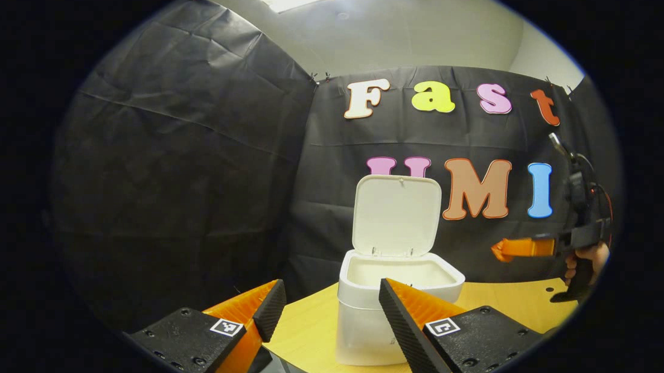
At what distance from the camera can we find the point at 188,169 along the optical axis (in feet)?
1.471

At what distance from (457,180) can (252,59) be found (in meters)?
1.052

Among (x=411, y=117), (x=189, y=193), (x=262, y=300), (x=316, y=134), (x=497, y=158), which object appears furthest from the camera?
(x=316, y=134)

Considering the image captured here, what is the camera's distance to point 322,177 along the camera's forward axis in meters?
1.037

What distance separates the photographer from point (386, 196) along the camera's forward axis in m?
0.377

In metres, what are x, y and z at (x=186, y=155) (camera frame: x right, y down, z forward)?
(-0.427, -0.106, 0.437)

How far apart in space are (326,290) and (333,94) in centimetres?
120.0

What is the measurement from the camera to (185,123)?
41.0 cm

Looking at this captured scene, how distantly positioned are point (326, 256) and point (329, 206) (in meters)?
0.311

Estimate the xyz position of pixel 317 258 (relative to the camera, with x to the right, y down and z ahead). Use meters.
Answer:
(-0.081, 0.461, 0.998)

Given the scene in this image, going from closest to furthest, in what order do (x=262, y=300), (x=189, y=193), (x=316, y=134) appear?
(x=262, y=300) < (x=189, y=193) < (x=316, y=134)

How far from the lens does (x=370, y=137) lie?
3.075 feet

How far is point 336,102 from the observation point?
1.069 metres

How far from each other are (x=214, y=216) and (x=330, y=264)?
0.678 metres

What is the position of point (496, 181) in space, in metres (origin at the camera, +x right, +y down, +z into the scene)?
(0.718, -0.031, 0.606)

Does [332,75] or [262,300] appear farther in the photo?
[332,75]

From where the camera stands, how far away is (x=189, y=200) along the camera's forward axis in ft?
1.503

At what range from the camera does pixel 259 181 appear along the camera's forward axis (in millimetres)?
765

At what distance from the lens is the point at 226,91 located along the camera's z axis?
519 mm

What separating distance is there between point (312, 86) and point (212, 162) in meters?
0.931

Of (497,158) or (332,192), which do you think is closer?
(497,158)

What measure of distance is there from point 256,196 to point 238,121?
353mm

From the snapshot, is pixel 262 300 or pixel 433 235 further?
pixel 433 235
